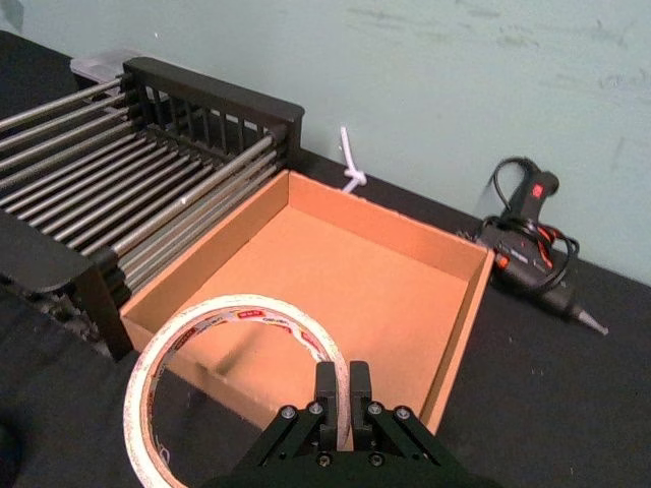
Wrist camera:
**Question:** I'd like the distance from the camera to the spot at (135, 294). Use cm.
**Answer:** 26.5 cm

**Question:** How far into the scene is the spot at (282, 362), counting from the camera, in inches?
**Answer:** 11.0 in

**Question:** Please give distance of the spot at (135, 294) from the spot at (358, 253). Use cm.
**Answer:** 18.6 cm

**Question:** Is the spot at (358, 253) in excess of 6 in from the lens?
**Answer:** yes

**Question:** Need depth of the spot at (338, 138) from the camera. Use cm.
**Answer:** 46.8 cm

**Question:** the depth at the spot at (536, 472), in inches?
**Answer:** 9.5 in

